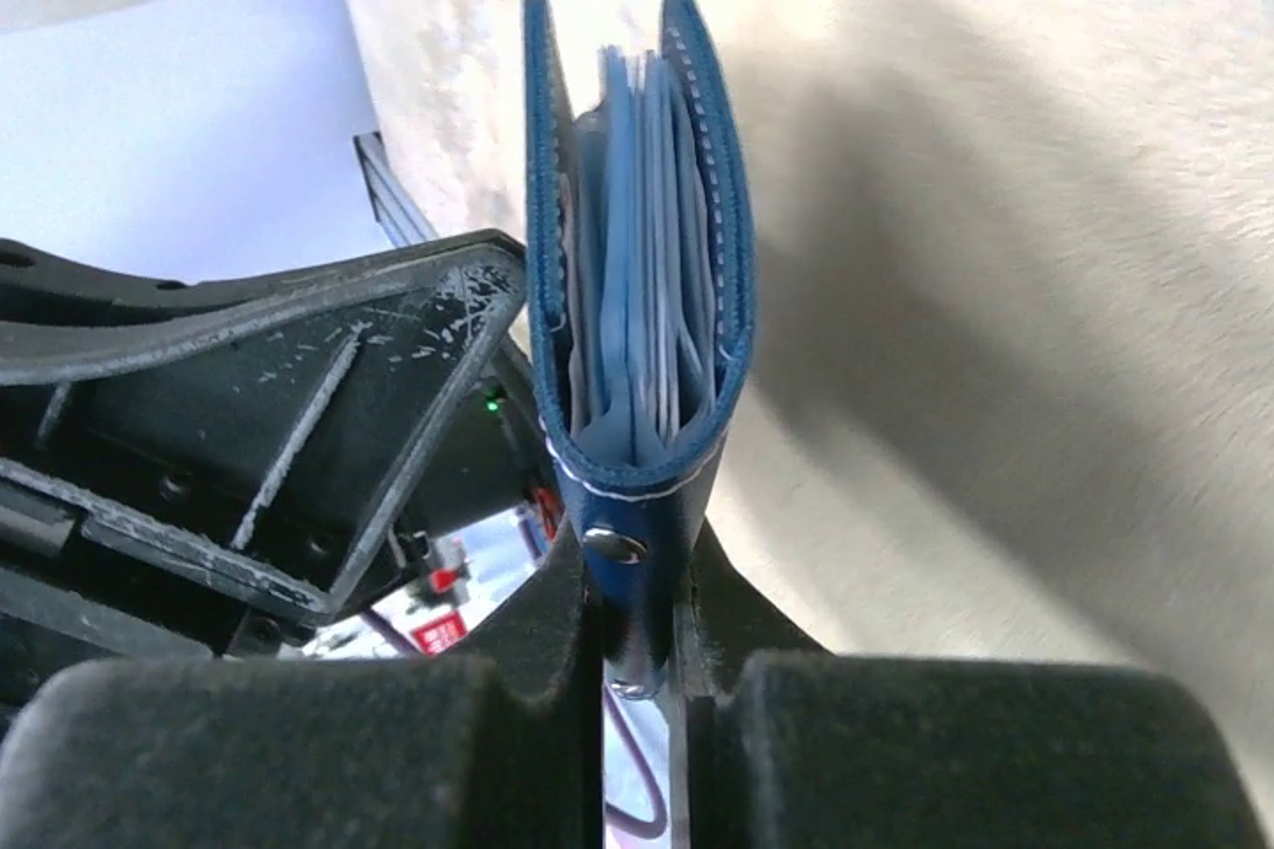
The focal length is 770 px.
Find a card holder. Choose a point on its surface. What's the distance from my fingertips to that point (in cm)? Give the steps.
Where the fingertips would meet: pixel (640, 517), depth ≈ 15.0 cm
Card holder: pixel (637, 204), depth ≈ 8.8 cm
Forward = object depth − fingertip depth = 8.8 − 15.0 = -6.2 cm
Right of the fingertips ≈ 0.0 cm
Down from the fingertips ≈ -4.2 cm
Straight-line distance = √(forward² + right² + down²) = √((-6.2)² + 0.0² + (-4.2)²) = 7.5 cm
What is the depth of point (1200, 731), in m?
0.034
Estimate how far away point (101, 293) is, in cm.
16.4
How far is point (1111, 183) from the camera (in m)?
0.092
